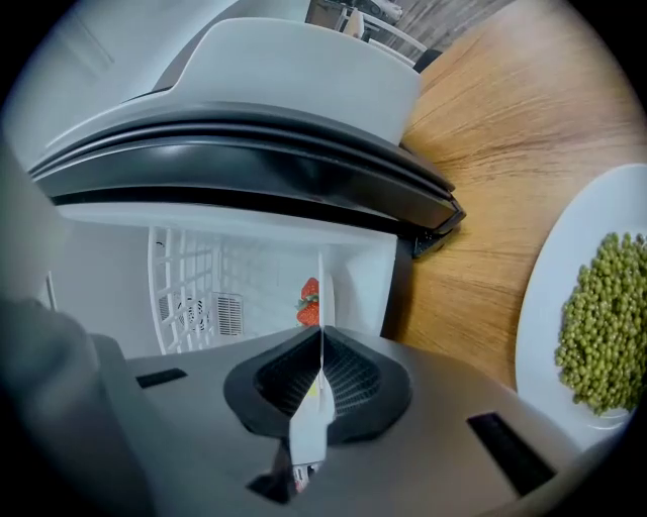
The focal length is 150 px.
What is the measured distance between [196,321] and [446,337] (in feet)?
1.076

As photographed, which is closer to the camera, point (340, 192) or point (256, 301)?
point (340, 192)

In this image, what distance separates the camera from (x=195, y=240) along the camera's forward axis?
7.45 inches

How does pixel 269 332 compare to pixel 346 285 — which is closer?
pixel 346 285

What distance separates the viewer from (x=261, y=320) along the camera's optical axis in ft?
0.987

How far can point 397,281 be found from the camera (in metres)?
0.128

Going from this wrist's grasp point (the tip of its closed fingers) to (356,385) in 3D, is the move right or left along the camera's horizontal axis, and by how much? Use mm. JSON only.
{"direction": "right", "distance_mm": 25}

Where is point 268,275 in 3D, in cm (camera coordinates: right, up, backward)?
(-11.1, -4.2, -29.8)

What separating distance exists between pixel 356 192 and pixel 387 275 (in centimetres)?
8.2

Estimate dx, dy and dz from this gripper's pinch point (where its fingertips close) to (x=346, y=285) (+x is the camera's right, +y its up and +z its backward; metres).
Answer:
(0.032, 0.019, -0.058)

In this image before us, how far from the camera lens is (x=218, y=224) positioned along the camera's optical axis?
0.089 m

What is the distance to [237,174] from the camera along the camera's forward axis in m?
0.060

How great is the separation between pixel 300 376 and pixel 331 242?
102 millimetres

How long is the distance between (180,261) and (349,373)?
0.223 metres

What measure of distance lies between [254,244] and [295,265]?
9.2cm

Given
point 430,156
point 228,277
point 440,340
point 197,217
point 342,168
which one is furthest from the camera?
point 228,277

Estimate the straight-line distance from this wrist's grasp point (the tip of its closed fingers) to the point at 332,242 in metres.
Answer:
0.069

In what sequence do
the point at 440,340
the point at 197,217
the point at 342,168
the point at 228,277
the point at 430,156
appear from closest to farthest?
the point at 342,168 → the point at 197,217 → the point at 440,340 → the point at 430,156 → the point at 228,277

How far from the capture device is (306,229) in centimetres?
10.2

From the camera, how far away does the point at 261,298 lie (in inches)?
11.71

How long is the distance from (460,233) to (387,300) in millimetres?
88

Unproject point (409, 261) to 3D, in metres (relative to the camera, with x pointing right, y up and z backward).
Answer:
(0.080, -0.006, -0.129)

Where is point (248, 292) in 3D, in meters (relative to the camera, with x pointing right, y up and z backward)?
(-0.154, -0.077, -0.291)

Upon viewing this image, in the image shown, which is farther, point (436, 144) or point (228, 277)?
point (228, 277)

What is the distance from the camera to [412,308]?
0.485 feet

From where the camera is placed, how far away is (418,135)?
14.2 cm

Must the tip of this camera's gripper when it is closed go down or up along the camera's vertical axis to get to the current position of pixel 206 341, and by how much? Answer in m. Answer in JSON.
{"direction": "down", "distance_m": 0.111}
